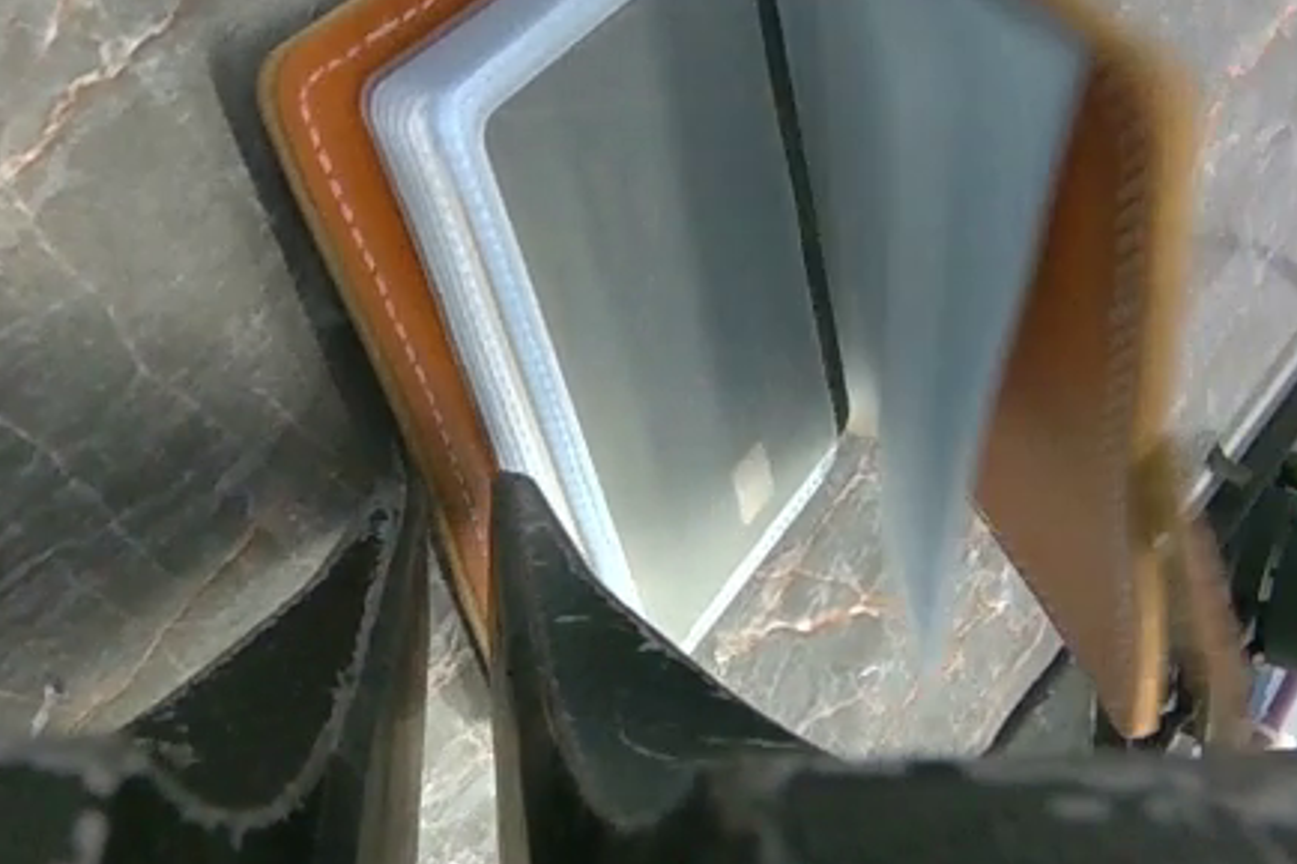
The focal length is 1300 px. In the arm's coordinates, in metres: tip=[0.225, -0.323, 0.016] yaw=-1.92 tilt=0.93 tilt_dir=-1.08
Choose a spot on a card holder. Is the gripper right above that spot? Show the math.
Card holder: pixel (1062, 297)
Spot straight below the gripper: (404, 486)
Gap right in the picture ≈ 0.059 m
Gap up in the picture ≈ 0.022 m
Picture right, in the arm's axes = (cos(yaw), sin(yaw)) = (cos(-1.92), sin(-1.92)) = (-0.342, -0.940)
Picture up, in the arm's axes = (-sin(yaw), cos(yaw)) = (0.940, -0.342)
Move = gap right * picture right + gap up * picture up = 0.059 * (-0.342, -0.940) + 0.022 * (0.940, -0.342) = (0.001, -0.063) m
Goal = tip + move = (0.225, -0.323) + (0.001, -0.063) = (0.226, -0.386) m
Distance to move = sqrt(0.001^2 + (-0.063)^2) = 0.063 m
Lined up (within 0.02 m)? 0.063 >= 0.02, so no
